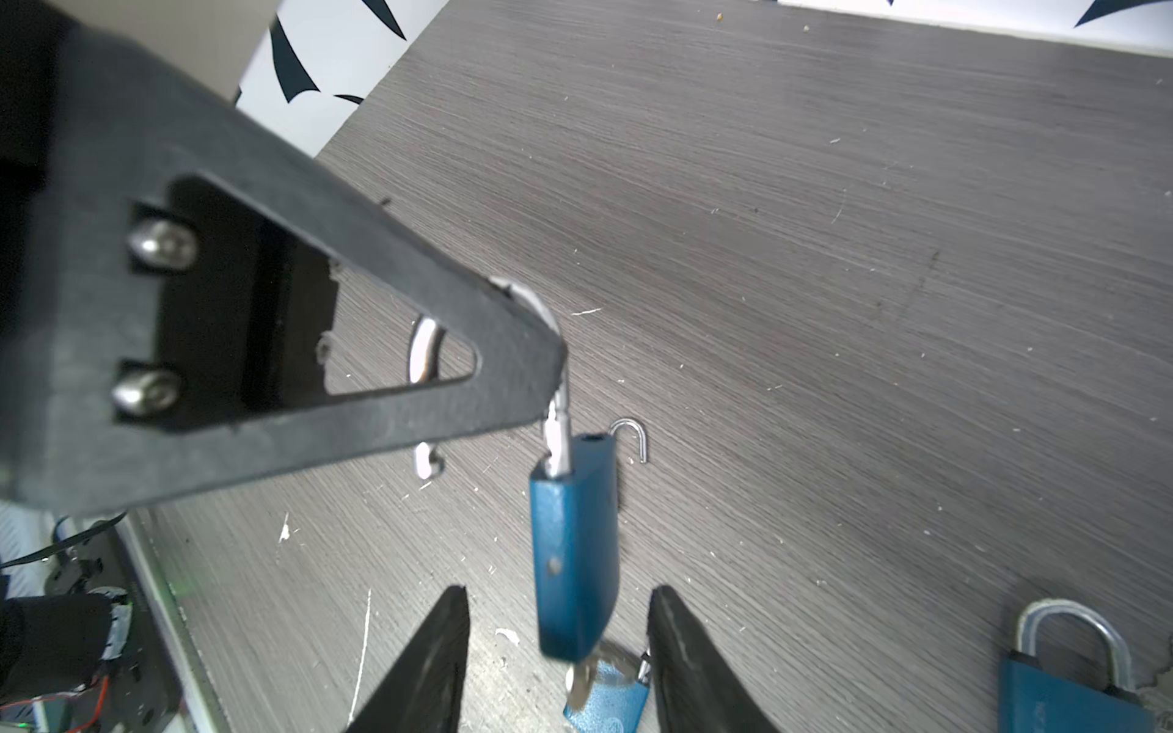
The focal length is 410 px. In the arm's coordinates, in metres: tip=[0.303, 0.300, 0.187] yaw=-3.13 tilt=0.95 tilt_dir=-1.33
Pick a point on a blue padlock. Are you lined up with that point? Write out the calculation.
Blue padlock: at (1045, 703)
Going straight down, the gripper lands at: (555, 605)
Gap right in the image ≈ 0.166 m
Gap up in the image ≈ -0.040 m
Image right, in the arm's axes = (cos(yaw), sin(yaw)) = (cos(-3.13), sin(-3.13)) = (-1.000, -0.012)
Image up, in the arm's axes = (-sin(yaw), cos(yaw)) = (0.012, -1.000)
Move = gap right × image right + gap up × image up = 0.166 × (-1.000, -0.012) + (-0.040) × (0.012, -1.000) = (-0.166, 0.038) m
Goal = tip + move = (0.303, 0.300) + (-0.166, 0.038) = (0.137, 0.338) m
Length of the move = √((-0.166)² + 0.038²) = 0.170 m
Lined up (within 0.02 m)? 0.170 ≥ 0.02, so no
